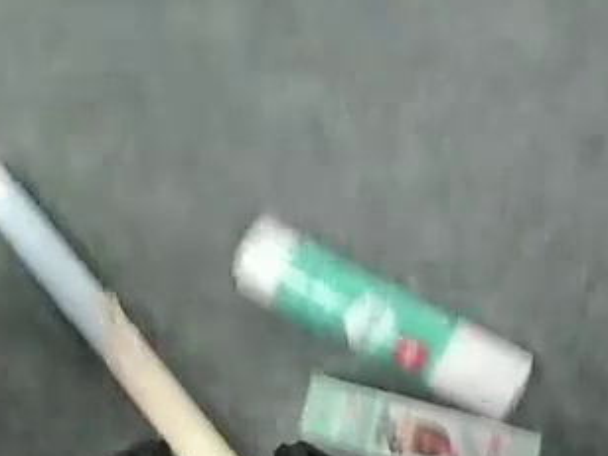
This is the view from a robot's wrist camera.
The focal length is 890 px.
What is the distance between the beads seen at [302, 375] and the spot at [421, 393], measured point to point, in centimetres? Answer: I don't see the beads anywhere in the frame.
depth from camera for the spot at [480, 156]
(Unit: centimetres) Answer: Approximately 28.1 cm.
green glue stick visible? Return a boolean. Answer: True
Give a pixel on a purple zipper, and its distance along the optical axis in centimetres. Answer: This image doesn't seem to have a purple zipper in it.
